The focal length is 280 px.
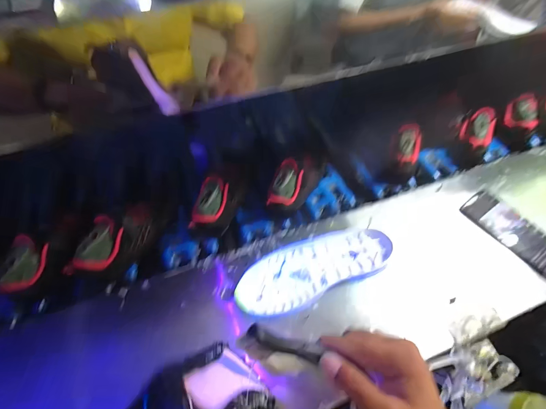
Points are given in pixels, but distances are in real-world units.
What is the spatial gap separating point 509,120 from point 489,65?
13.4 centimetres

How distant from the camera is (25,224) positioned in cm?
42.9

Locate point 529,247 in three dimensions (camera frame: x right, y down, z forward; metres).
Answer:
(0.420, 0.071, 0.466)

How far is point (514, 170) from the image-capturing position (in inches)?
21.61

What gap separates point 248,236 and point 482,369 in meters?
0.402

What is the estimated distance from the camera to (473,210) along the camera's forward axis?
49.6 cm

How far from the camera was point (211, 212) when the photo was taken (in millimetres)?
482

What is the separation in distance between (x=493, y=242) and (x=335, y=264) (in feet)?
0.922

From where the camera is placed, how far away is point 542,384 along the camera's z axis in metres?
0.559

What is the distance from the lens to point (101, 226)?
0.439m

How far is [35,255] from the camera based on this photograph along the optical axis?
430mm

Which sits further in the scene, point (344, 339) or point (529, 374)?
point (529, 374)

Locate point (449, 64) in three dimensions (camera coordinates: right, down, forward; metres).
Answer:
(0.427, -0.341, 0.690)

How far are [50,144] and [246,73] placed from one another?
36.2 centimetres

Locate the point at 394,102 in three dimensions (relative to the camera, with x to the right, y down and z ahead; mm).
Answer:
(292, -244, 682)

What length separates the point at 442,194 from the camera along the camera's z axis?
52.1 centimetres

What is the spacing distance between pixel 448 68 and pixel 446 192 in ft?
1.225

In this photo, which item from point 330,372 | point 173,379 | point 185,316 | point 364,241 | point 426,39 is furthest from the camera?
point 426,39

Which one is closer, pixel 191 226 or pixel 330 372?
pixel 330 372

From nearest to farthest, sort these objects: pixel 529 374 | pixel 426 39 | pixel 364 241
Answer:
pixel 364 241 → pixel 529 374 → pixel 426 39

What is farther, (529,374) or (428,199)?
(529,374)

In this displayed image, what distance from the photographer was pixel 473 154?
0.560 meters

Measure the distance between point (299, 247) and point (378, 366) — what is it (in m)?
0.232
